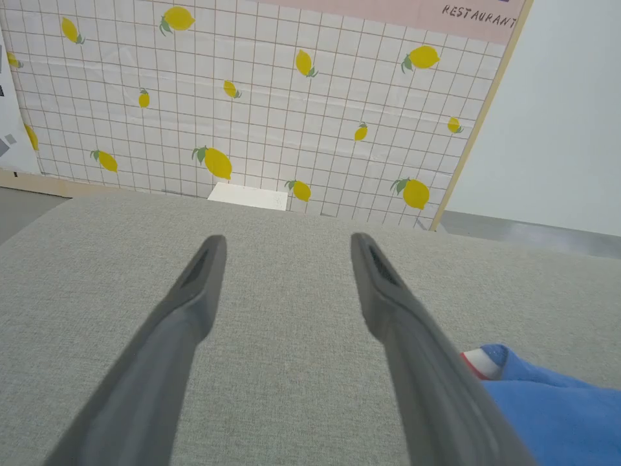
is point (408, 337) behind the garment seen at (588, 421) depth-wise No.
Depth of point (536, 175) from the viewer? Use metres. 1.124 m.
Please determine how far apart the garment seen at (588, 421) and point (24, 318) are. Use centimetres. 40.5 cm.
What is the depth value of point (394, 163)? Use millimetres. 906 mm.
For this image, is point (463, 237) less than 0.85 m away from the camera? Yes.
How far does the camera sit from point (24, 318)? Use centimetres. 22.6 cm.
